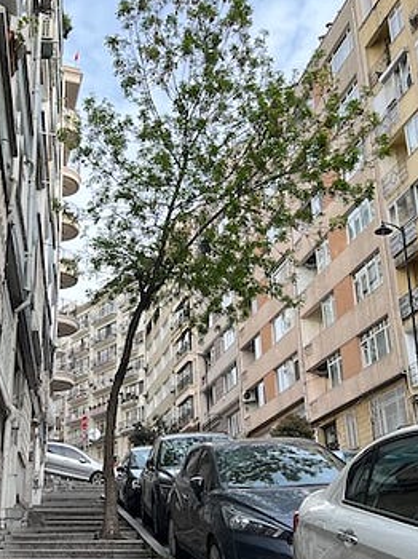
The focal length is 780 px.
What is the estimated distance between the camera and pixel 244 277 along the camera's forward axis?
14.6 metres

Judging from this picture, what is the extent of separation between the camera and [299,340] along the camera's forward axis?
3698cm

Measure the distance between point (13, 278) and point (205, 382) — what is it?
41.3 metres

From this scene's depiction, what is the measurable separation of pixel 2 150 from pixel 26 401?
1010cm

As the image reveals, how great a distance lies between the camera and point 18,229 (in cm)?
1378

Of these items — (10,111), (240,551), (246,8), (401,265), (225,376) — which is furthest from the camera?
(225,376)

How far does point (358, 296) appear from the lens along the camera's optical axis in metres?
32.1

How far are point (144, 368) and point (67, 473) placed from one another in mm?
40966

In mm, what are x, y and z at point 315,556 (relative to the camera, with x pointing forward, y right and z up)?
(5001, 675, -1769)

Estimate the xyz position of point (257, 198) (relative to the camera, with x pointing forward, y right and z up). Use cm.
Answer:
(1450, 89, 148)

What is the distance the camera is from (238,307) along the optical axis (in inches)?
607

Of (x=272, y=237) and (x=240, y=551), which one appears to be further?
(x=272, y=237)

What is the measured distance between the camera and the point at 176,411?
61252 mm

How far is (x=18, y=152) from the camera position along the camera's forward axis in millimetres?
13246

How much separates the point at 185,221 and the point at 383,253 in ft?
56.7

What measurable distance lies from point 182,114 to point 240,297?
390 centimetres

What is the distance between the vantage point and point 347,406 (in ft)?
105

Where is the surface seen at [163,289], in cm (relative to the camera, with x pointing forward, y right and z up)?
(1635, -96, -22)

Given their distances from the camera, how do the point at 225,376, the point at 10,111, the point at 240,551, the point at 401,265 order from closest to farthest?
the point at 240,551 → the point at 10,111 → the point at 401,265 → the point at 225,376

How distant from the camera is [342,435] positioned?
107ft

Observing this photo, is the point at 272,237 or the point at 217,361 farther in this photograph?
the point at 217,361

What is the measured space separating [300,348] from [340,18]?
49.8 feet

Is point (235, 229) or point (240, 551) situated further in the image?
point (235, 229)
